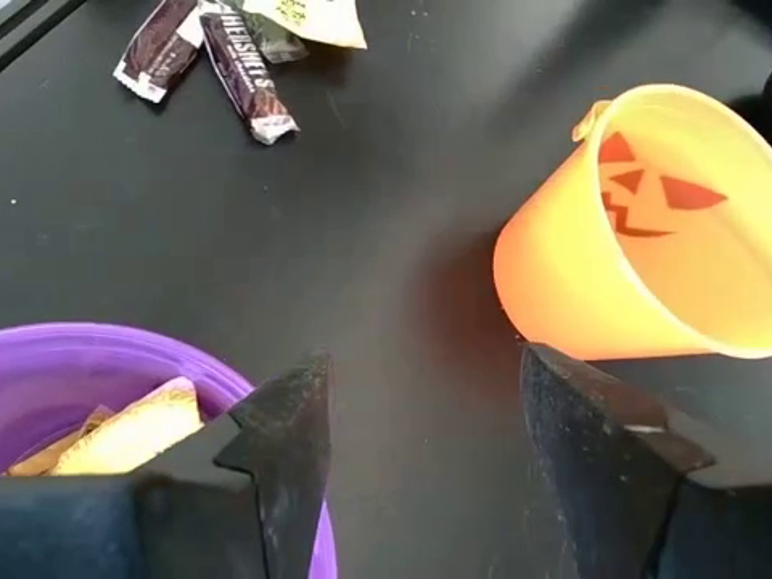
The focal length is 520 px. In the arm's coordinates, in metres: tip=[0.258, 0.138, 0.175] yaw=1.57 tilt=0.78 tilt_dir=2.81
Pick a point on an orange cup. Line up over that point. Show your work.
Orange cup: pixel (658, 258)
Spot straight below the gripper: (290, 441)
Offset right in the image ~ 0.236 m
Offset up in the image ~ 0.124 m
Image right, in the arm's axes = (cos(yaw), sin(yaw)) = (cos(1.57), sin(1.57)) = (0.001, 1.000)
Image up, in the arm's axes = (-sin(yaw), cos(yaw)) = (-1.000, 0.001)
Move = offset right * image right + offset up * image up = 0.236 * (0.001, 1.000) + 0.124 * (-1.000, 0.001) = (-0.124, 0.236) m
Goal = tip + move = (0.258, 0.138) + (-0.124, 0.236) = (0.134, 0.374) m
Length of the move = sqrt((-0.124)**2 + 0.236**2) = 0.267 m
Lined up to begin with (within 0.02 m)? 0.267 >= 0.02, so no
